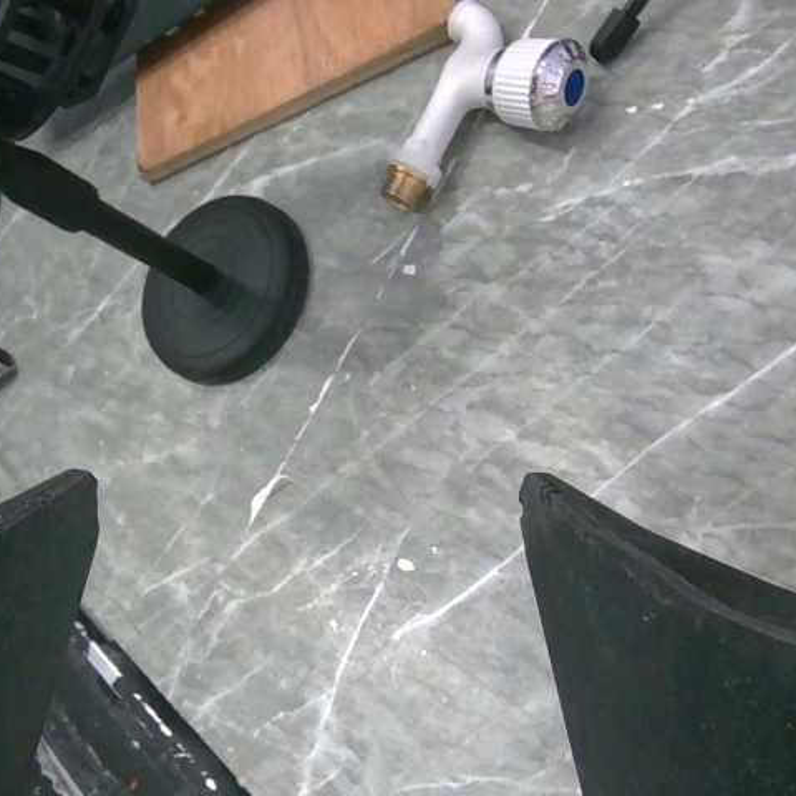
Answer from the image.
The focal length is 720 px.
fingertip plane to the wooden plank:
345 mm
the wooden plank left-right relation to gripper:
left
